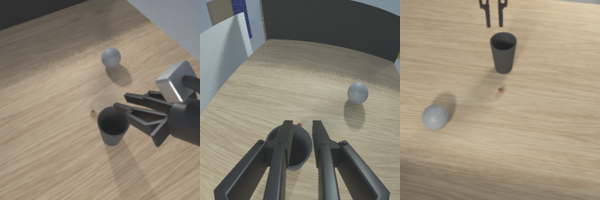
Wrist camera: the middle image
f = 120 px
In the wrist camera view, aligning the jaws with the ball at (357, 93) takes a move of 15.3 cm right and 1.5 cm up.
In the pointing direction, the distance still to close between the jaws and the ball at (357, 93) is 19.4 cm.
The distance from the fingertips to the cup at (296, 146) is 13.3 cm.
